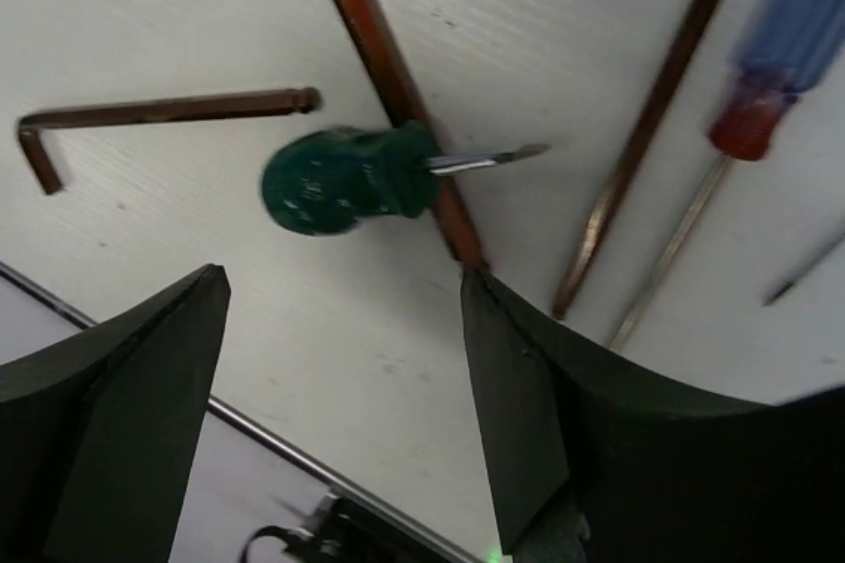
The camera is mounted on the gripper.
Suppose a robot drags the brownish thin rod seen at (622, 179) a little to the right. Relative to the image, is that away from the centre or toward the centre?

away from the centre

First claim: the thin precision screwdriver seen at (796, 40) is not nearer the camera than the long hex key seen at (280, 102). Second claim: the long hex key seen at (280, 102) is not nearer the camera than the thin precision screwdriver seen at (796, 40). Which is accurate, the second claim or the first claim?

the second claim

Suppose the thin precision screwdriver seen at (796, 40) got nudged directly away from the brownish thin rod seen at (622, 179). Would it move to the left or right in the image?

right

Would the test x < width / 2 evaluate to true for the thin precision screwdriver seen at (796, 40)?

no

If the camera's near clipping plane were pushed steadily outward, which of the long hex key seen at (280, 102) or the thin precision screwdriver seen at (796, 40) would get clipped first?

the thin precision screwdriver

